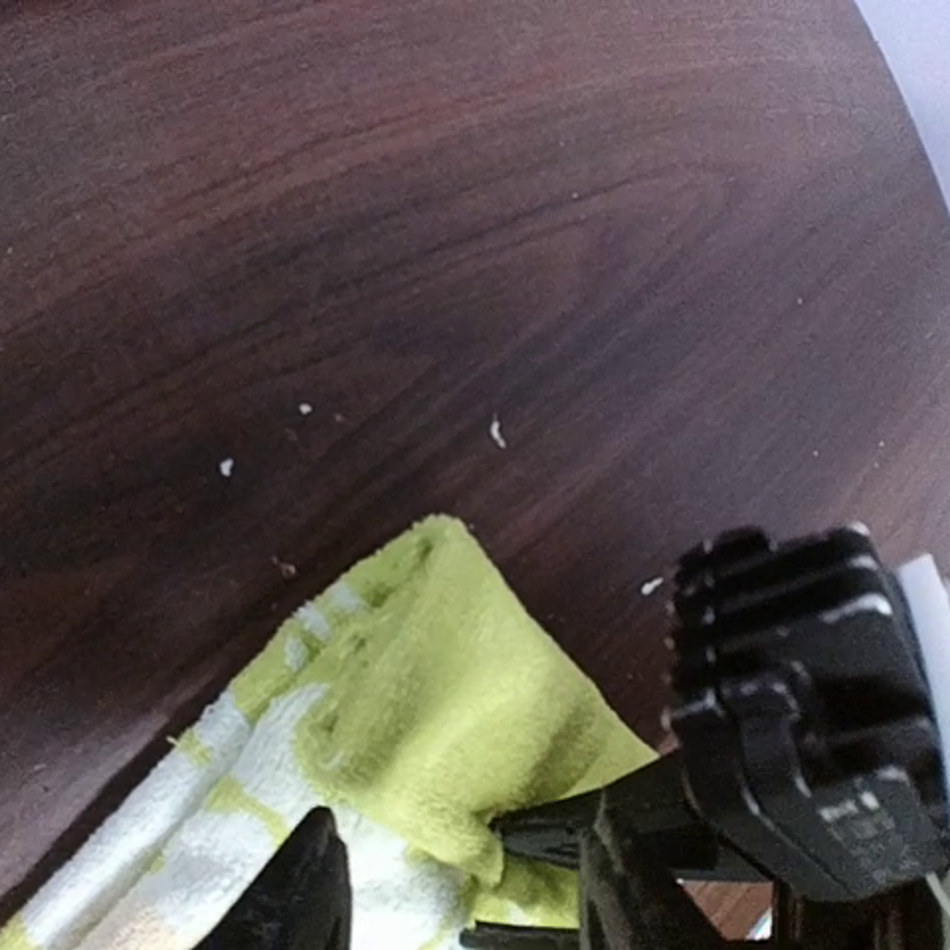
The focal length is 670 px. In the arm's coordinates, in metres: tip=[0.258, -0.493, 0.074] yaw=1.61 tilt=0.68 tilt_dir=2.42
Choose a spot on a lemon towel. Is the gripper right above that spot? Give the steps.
Lemon towel: pixel (408, 703)
Going straight down, the gripper lands at: (380, 770)
Gap right in the image ≈ 0.008 m
Gap up in the image ≈ 0.014 m
Image right, in the arm's axes = (cos(yaw), sin(yaw)) = (cos(1.61), sin(1.61)) = (-0.039, 0.999)
Image up, in the arm's axes = (-sin(yaw), cos(yaw)) = (-0.999, -0.039)
Move = gap right · image right + gap up · image up = 0.008 · (-0.039, 0.999) + 0.014 · (-0.999, -0.039) = (-0.014, 0.007) m
Target = tip + move = (0.258, -0.493) + (-0.014, 0.007) = (0.244, -0.486) m
Distance to move = √((-0.014)² + 0.007²) = 0.016 m
Lined up (within 0.02 m)? 0.016 < 0.02, so yes
